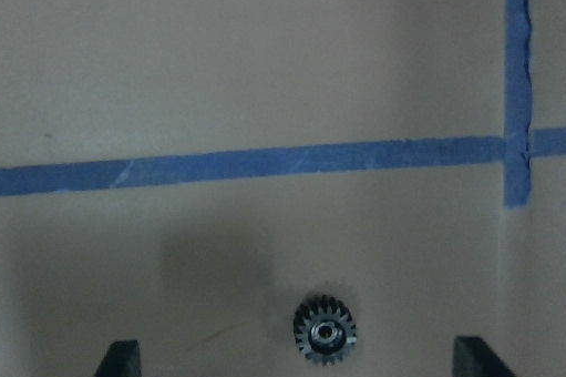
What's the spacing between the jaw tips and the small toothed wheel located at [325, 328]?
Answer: 27 millimetres.
